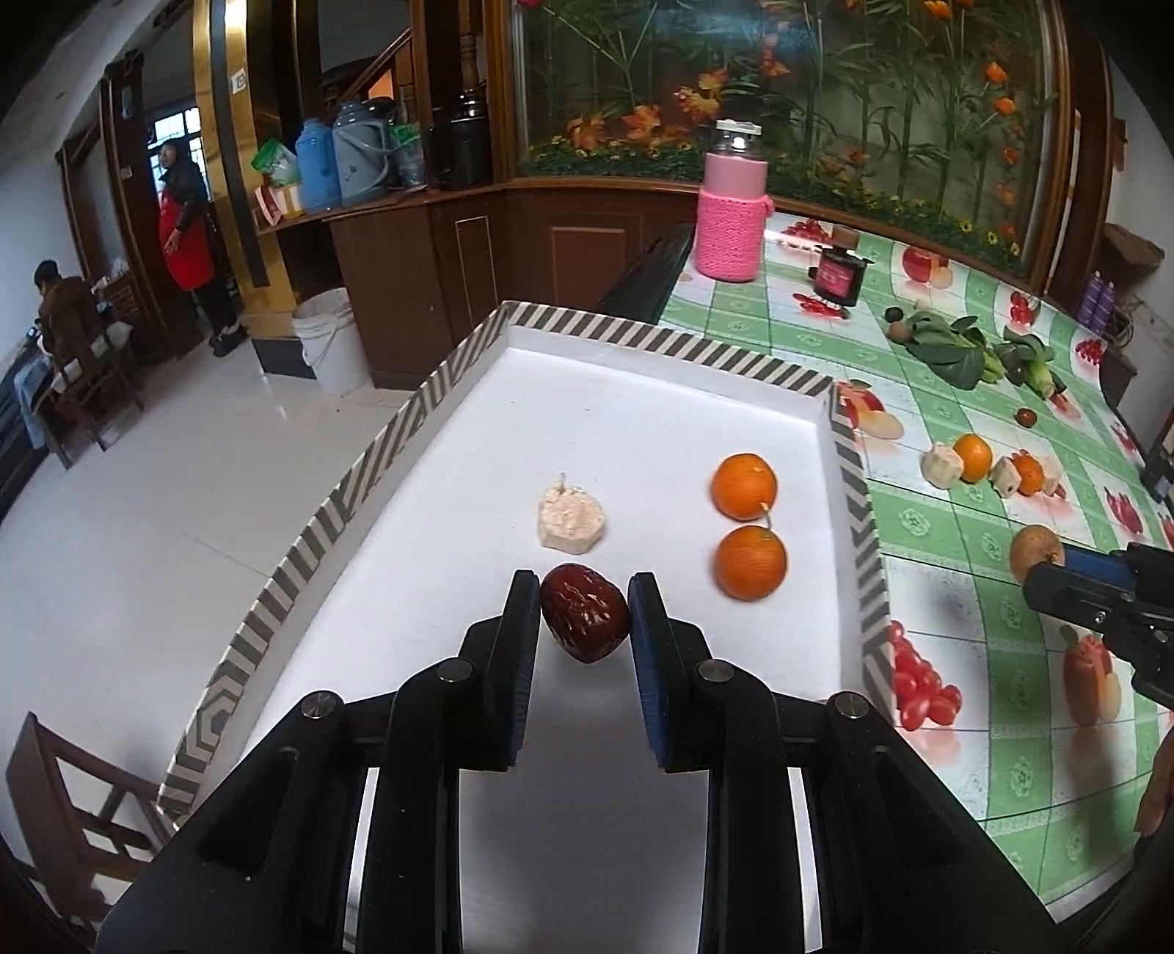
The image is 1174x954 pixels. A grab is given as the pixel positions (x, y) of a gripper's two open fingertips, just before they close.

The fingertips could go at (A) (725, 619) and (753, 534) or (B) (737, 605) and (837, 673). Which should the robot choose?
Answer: A

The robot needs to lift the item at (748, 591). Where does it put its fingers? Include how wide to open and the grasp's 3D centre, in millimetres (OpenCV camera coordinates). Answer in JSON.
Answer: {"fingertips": [[693, 543], [794, 606]], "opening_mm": 53, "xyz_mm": [70, 41, 183]}

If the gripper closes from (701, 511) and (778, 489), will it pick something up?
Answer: Yes

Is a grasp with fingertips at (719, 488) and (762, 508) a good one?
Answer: No

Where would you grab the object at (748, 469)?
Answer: [[691, 476], [790, 521]]

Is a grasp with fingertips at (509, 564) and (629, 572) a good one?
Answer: No

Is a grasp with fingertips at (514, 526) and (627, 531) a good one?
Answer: Yes

